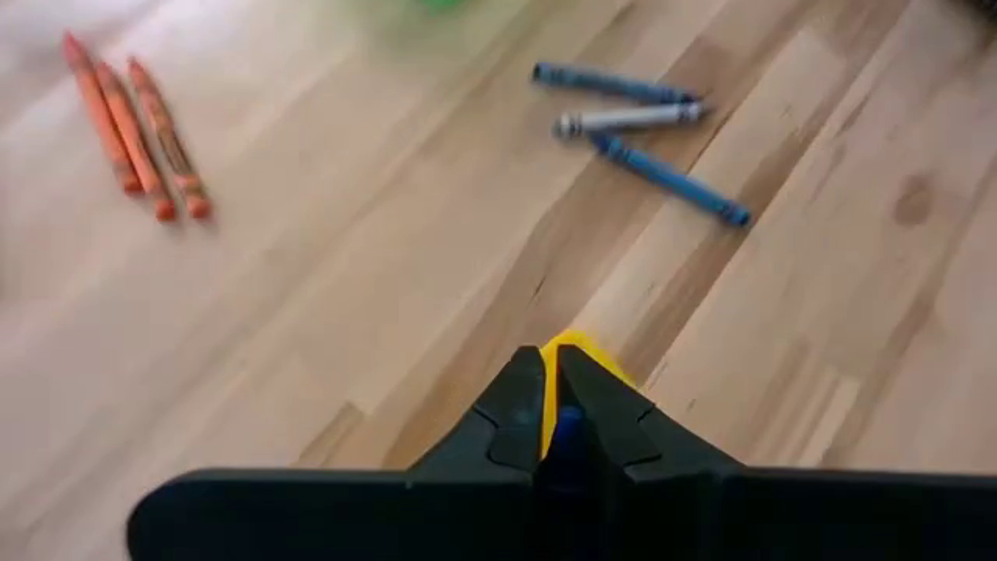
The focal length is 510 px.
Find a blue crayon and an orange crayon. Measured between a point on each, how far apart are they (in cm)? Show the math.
Blue crayon: at (631, 158), depth: about 26.2 cm
Orange crayon: at (116, 95), depth: about 23.9 cm
Offset in the image plane: about 25.3 cm
Depth offset = 26.2 - 23.9 = 2.3 cm
Total distance = sqrt(offset in the image plane^2 + depth offset^2) = sqrt(25.3^2 + 2.3^2) = 25.4 cm
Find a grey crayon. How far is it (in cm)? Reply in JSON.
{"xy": [673, 114], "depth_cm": 26.8}
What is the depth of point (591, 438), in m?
0.071
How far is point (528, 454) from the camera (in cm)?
6.4
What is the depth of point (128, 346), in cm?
21.9
